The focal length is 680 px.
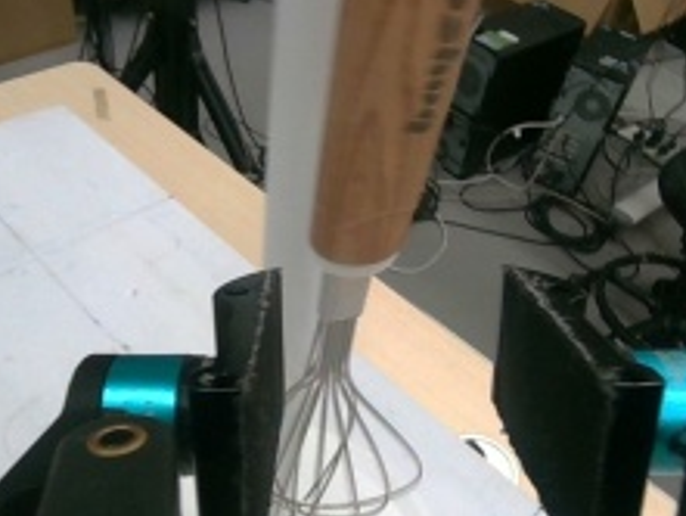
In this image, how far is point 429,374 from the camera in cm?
50.2

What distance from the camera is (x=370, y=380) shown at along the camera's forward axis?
48.5 centimetres

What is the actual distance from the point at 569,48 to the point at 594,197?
393 millimetres

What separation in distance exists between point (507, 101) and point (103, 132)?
1240mm

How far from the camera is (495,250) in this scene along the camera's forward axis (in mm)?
1669

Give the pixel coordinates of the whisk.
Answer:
(349, 318)

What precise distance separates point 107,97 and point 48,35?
59.89 inches

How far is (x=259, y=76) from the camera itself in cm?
213.6

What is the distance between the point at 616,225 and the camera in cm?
171.4

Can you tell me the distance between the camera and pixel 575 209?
69.10 inches

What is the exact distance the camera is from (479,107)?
5.512 feet

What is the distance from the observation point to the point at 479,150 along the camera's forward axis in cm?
180.1

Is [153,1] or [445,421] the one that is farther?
[153,1]

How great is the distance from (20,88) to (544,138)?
1.36 metres

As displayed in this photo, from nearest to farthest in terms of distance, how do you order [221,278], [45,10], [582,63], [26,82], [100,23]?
[221,278] < [26,82] < [100,23] < [582,63] < [45,10]

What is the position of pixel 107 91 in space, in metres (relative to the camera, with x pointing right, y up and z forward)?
(-0.264, 0.185, 0.756)

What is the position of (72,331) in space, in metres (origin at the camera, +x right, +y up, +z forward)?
(-0.198, -0.054, 0.485)

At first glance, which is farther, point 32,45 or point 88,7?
point 32,45
